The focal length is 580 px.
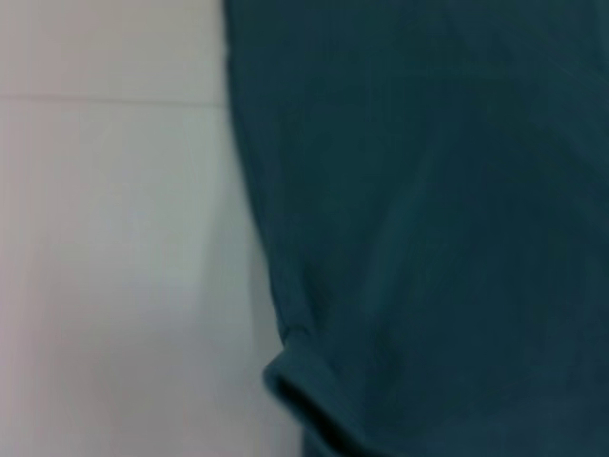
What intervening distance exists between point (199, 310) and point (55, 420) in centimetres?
8.0

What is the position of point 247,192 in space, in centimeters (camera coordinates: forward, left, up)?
(32.9, 2.8, 2.2)

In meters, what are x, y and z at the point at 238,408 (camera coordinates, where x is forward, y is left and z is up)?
(0.277, 0.028, -0.084)

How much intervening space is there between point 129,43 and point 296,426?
24.7cm

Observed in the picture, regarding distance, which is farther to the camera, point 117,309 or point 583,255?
point 583,255

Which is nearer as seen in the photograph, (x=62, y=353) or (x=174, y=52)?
(x=62, y=353)

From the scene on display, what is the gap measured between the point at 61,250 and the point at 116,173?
0.052 metres

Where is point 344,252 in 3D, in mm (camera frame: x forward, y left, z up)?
(320, -26, -11)

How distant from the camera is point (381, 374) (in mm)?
294

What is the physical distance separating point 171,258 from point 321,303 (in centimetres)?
8.2

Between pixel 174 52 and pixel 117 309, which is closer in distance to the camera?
pixel 117 309

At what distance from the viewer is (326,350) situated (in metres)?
0.295

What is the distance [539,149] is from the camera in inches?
14.97

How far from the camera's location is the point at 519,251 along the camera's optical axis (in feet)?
1.125

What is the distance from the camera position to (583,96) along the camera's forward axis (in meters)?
0.409

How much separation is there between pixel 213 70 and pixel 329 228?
0.126m

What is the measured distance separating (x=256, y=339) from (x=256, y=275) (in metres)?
0.035

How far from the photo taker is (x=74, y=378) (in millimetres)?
270

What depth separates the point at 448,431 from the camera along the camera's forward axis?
288mm

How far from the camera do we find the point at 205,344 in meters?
0.288

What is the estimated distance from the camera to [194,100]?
0.350m
